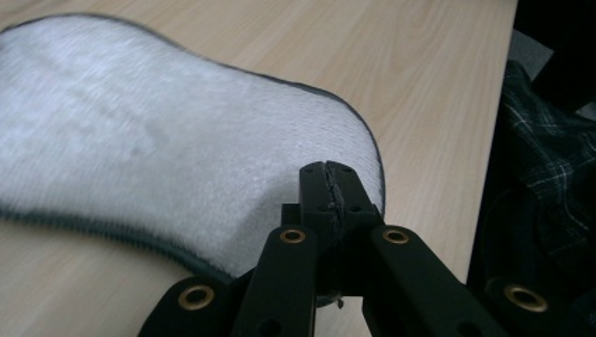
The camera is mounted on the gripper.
farther from viewpoint the surface at (318, 149) vs the surface at (312, 42) ... the surface at (312, 42)
the surface at (581, 256) minus the surface at (428, 238) depth ... 3 inches
the plaid sleeve located at (548, 162) distance from lens ... 9 inches
distance from the surface at (301, 100) to the plaid sleeve located at (548, 162) ... 8 inches
the surface at (324, 69) depth estimate ... 7 inches
greater camera distance (the surface at (301, 100), the surface at (166, 229)) ... the surface at (301, 100)
